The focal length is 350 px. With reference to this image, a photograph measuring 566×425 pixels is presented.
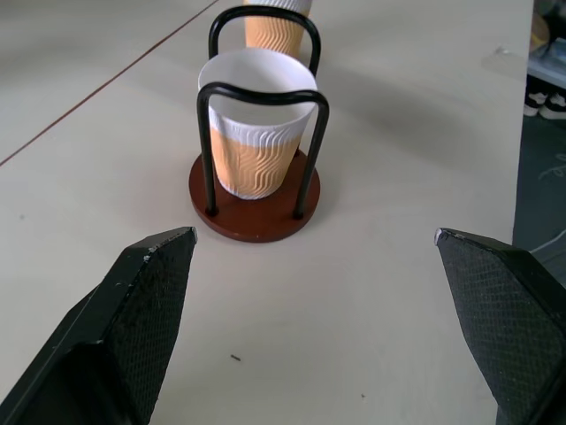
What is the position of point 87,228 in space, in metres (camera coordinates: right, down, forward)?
(-0.140, 0.011, 0.249)

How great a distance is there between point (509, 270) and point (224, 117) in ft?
0.520

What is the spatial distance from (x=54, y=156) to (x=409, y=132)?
1.039 feet

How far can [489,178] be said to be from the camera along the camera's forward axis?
325 millimetres

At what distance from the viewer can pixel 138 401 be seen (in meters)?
0.067

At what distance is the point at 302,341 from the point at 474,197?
203 millimetres

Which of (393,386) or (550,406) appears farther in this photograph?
(393,386)

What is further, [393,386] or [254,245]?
[254,245]

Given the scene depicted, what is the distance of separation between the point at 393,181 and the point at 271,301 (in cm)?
15.3

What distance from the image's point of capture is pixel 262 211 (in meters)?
0.265

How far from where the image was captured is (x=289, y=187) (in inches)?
10.97

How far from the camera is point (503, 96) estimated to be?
1.310 ft

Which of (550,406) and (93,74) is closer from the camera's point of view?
(550,406)

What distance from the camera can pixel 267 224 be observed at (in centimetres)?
26.0

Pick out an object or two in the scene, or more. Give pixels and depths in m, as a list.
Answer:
- holder (257, 217): 0.262 m

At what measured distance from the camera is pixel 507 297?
7.2cm

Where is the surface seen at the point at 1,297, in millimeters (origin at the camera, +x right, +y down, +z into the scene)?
(-178, 53, 217)

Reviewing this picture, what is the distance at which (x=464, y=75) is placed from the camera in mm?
412
